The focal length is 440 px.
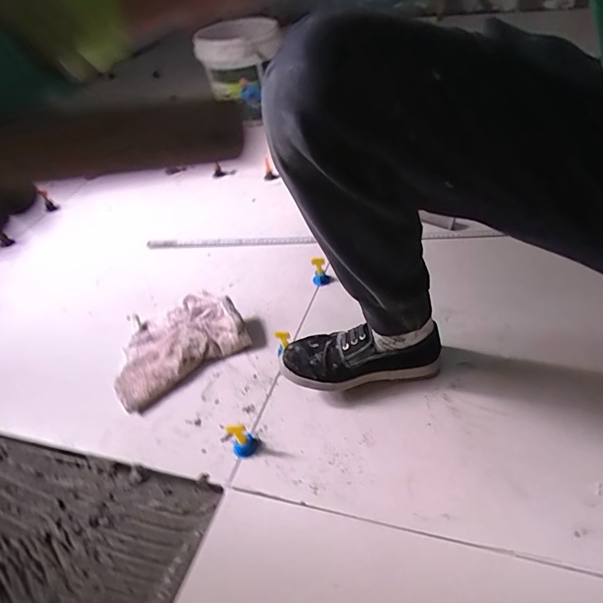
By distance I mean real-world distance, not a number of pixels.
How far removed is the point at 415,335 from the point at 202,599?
15.89 inches

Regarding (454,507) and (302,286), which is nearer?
(454,507)

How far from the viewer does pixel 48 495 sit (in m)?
0.626

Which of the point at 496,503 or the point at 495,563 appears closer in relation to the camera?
the point at 495,563

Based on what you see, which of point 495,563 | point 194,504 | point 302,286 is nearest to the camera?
point 495,563

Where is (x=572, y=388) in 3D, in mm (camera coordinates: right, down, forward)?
(388, 125, 582)

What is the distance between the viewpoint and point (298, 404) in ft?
2.142

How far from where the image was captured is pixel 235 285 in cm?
87.7

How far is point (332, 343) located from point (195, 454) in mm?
246

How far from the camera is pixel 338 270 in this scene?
1.644ft

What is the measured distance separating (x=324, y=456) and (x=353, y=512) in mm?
84

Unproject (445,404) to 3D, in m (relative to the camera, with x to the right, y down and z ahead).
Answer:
(0.210, 0.150, 0.605)

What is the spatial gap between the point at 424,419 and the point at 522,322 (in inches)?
10.12

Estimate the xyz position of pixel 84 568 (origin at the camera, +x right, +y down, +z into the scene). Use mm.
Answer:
(-257, 325, 545)

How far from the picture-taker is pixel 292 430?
0.620 m

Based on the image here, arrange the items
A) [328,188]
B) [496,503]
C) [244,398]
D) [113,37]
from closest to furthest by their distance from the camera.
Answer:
[113,37] < [328,188] < [496,503] < [244,398]

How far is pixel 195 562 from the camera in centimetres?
51.1

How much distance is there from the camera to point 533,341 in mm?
686

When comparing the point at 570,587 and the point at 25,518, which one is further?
the point at 25,518

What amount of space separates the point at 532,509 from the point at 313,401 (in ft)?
1.049

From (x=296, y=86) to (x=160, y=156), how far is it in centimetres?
14.1

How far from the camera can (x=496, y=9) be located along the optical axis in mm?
1955

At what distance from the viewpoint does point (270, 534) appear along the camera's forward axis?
0.523 meters
